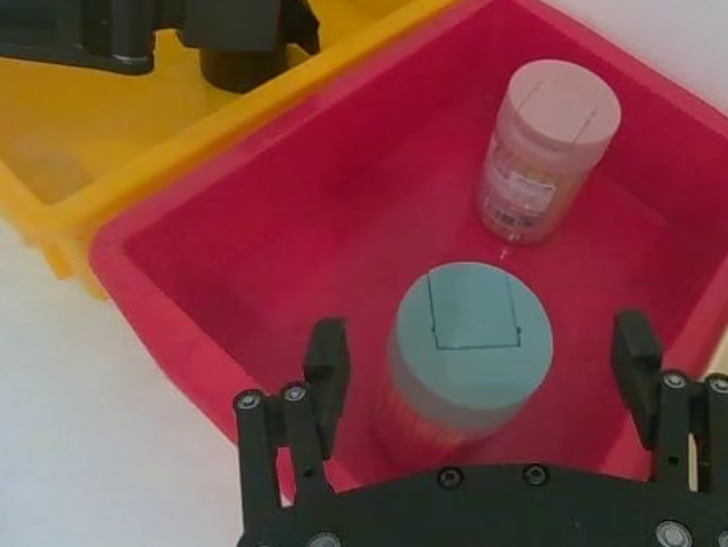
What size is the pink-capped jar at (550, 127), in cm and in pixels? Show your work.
True size: about 8.7 cm
Opposite edges: (491, 230), (584, 69)
Apparent size = sqrt((584 - 491)^2 + (230 - 69)^2) = 186 px
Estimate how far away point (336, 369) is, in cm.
15.7
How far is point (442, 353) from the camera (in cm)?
18.7
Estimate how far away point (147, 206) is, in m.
0.213
